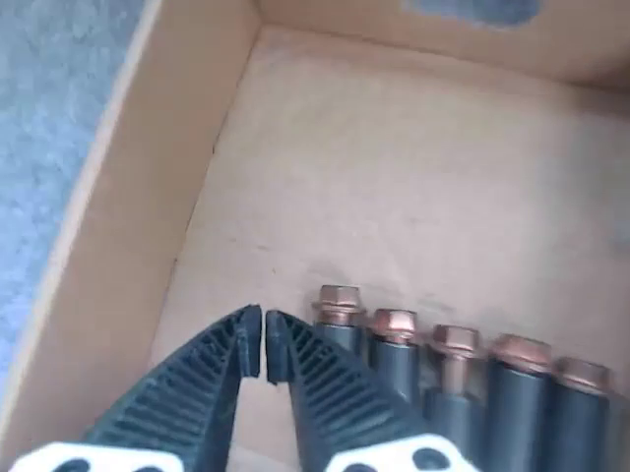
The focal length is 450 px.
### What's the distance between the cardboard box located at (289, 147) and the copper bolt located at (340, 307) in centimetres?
7.8 centimeters.

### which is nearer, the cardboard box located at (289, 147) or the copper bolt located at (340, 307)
The copper bolt.

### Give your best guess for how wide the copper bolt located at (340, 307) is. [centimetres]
2.1 centimeters.

